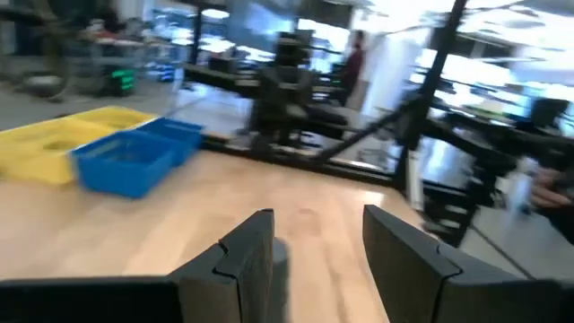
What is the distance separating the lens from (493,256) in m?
2.457

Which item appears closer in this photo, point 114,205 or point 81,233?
point 81,233

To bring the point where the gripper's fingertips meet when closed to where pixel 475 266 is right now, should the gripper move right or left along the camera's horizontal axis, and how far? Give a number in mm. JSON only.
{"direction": "right", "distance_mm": 30}

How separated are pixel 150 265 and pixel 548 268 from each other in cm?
323.9

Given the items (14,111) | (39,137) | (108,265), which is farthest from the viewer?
(14,111)

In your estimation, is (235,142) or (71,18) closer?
(235,142)

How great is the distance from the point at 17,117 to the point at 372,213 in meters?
3.749

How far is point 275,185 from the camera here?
1.975 feet

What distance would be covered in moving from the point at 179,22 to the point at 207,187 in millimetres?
5054

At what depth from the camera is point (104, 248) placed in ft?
1.070

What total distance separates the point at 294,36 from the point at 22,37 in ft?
15.802

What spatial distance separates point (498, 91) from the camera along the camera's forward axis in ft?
11.264

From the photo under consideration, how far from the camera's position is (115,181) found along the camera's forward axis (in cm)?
40.2

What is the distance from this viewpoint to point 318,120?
108.0 centimetres

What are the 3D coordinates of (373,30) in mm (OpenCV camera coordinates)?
(1010, -1614, 3469)

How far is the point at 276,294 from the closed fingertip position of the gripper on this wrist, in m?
0.245

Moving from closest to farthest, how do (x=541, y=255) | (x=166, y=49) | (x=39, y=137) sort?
1. (x=39, y=137)
2. (x=541, y=255)
3. (x=166, y=49)

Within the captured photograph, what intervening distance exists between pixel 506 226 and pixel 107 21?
5.693 metres

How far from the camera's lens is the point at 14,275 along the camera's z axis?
0.268m

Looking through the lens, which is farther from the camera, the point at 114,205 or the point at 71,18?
the point at 71,18

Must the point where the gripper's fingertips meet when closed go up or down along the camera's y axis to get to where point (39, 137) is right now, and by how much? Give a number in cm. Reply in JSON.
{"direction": "up", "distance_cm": 6.4}

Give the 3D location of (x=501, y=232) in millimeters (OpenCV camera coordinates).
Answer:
(2165, 697, 2930)

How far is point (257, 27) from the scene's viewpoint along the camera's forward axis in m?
1.223

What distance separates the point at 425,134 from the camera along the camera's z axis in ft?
2.361

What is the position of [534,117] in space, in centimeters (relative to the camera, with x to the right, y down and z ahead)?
(70.6, -13.6, 82.6)

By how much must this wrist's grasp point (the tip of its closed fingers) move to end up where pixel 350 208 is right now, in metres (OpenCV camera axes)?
(0.110, 0.068, 0.464)

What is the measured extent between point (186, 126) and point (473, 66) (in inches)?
151.42
